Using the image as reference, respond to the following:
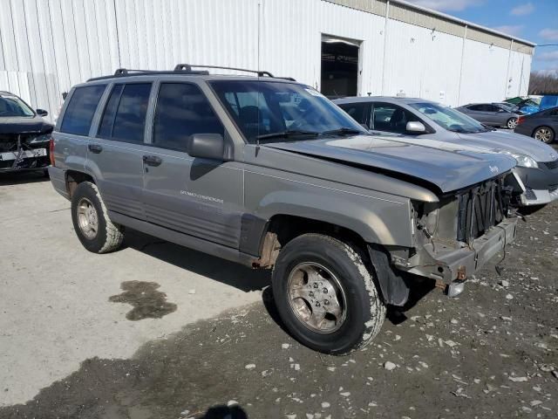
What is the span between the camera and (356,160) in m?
3.03

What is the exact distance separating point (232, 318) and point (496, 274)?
277 centimetres

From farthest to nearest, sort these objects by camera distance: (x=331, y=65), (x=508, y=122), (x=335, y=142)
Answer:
1. (x=331, y=65)
2. (x=508, y=122)
3. (x=335, y=142)

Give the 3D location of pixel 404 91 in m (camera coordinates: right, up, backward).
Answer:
(6.70, 6.28, -24.45)

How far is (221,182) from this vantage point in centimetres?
360

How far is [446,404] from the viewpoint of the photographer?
2768 millimetres

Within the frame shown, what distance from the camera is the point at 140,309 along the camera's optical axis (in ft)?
13.3

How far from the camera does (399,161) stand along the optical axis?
303cm

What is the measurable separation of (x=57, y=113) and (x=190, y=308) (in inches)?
400

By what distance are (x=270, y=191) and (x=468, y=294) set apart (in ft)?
7.40

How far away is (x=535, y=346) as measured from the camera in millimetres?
3404

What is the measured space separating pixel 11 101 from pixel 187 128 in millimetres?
8181

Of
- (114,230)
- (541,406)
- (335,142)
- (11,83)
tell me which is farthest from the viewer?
(11,83)

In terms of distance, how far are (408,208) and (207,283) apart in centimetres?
248

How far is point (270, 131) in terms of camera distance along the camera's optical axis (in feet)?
12.0

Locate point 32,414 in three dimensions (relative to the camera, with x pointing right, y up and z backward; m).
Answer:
(-1.45, -1.20, -2.71)

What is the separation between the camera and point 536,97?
38094mm

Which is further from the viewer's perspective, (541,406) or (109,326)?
(109,326)

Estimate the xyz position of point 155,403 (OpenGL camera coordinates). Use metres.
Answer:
(-0.75, -1.18, -2.80)

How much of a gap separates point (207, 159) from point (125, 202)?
1374 millimetres

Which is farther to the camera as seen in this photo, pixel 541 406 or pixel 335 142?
pixel 335 142

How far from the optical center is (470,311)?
13.0 feet

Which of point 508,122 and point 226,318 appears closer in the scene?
point 226,318
